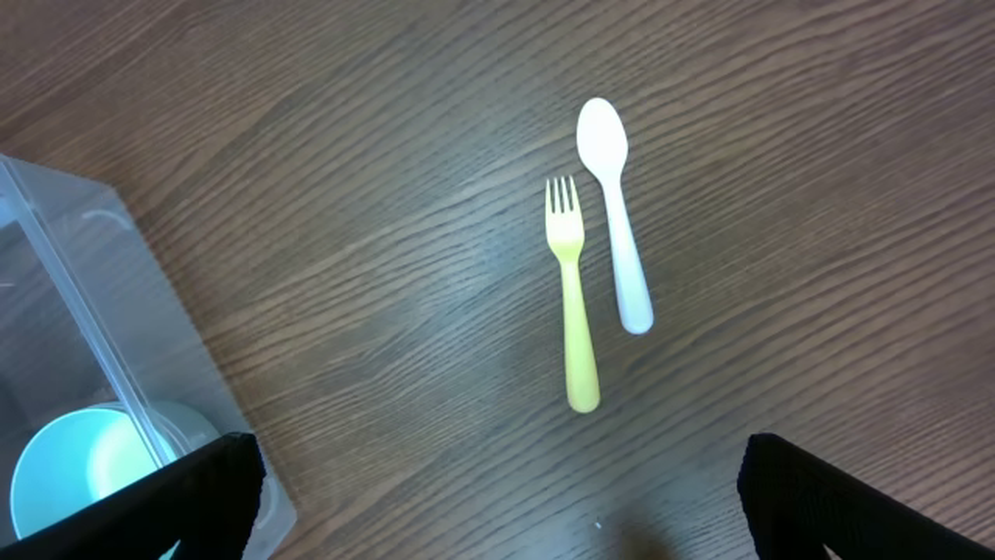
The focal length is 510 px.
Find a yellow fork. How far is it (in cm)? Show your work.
Location: (565, 223)
Opposite edges: (558, 179), (588, 411)
Apparent span = √((588 − 558)² + (411 − 179)²) = 234 px
Physical span ≈ 16.2 cm
Depth = focal length × physical span / apparent span = 510 × 16.2 / 234 = 35.3 cm
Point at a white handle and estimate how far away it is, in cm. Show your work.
Location: (630, 279)
Opposite edges: (610, 183), (640, 333)
Apparent span = √((640 − 610)² + (333 − 183)²) = 153 px
Physical span ≈ 10.4 cm
Depth = focal length × physical span / apparent span = 510 × 10.4 / 153 = 34.7 cm
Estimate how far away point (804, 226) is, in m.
0.338
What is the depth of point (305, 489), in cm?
37.2
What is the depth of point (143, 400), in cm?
28.1
